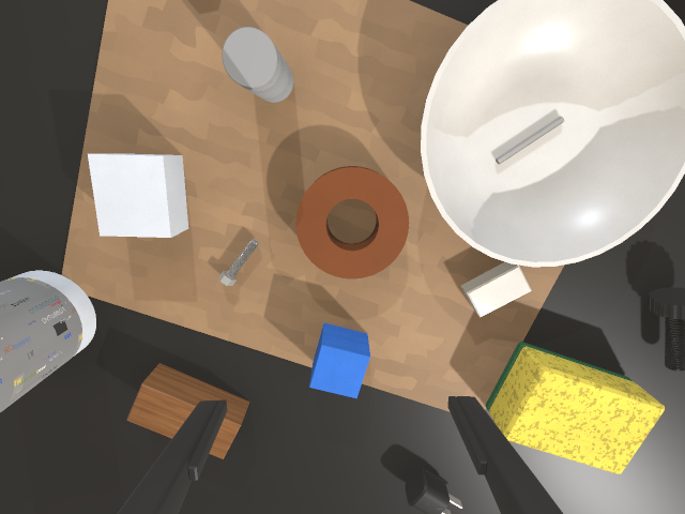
Work out how far the point at [183, 418] is from the camera's viewpoint.
=> 261 millimeters
So how far away from us is the bolt at [231, 273] in this picture?
=> 252 millimeters
Which is at a greater distance from the camera, the cylinder at [257, 64] or the bowl at [579, 160]?
=> The bowl
Depth estimate for the block at [340, 361], please.
=> 241 millimeters
